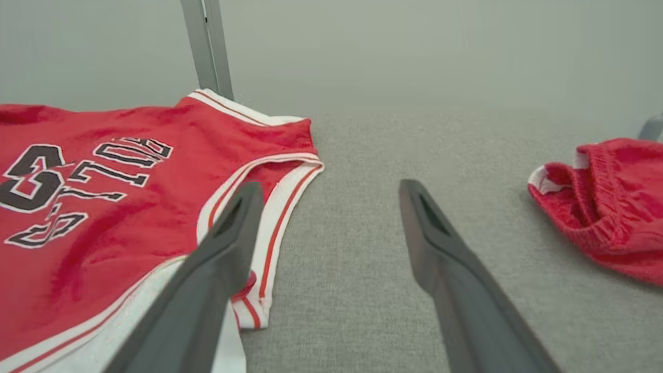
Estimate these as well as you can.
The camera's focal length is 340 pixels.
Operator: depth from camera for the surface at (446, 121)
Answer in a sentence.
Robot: The camera sees the surface at (446, 121) at a depth of 42 centimeters.
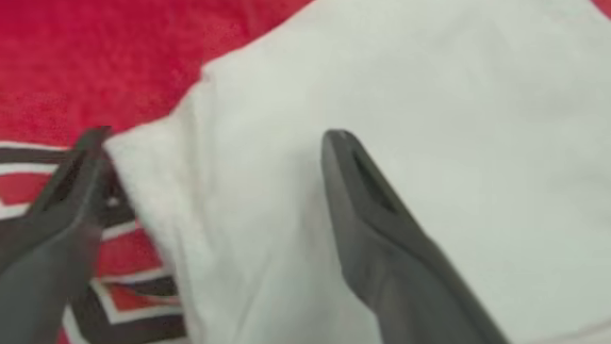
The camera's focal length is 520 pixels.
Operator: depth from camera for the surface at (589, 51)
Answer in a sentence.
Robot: The camera sees the surface at (589, 51) at a depth of 15 centimeters.
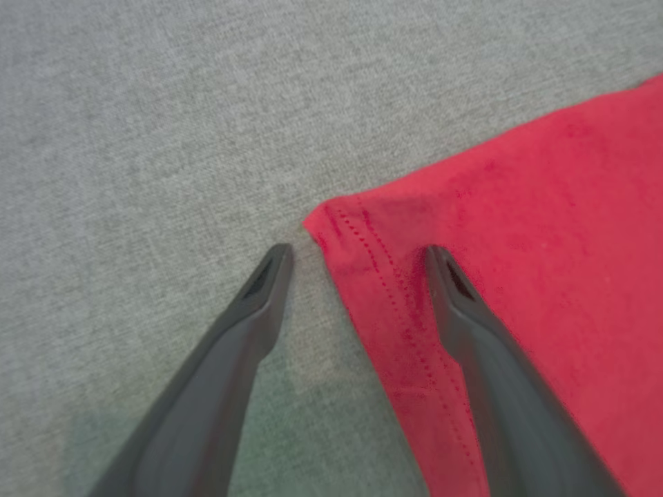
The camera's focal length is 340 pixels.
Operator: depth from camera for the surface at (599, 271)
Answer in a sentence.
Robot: The camera sees the surface at (599, 271) at a depth of 10 centimeters.
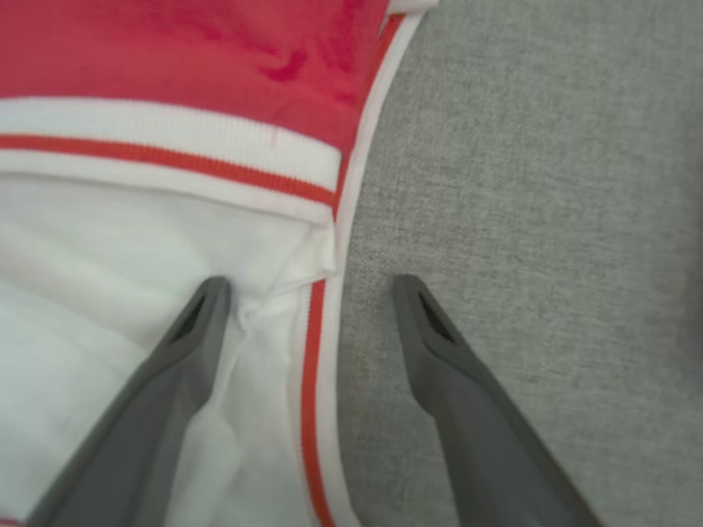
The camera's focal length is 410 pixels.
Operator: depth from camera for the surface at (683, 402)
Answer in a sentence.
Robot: The camera sees the surface at (683, 402) at a depth of 12 centimeters.
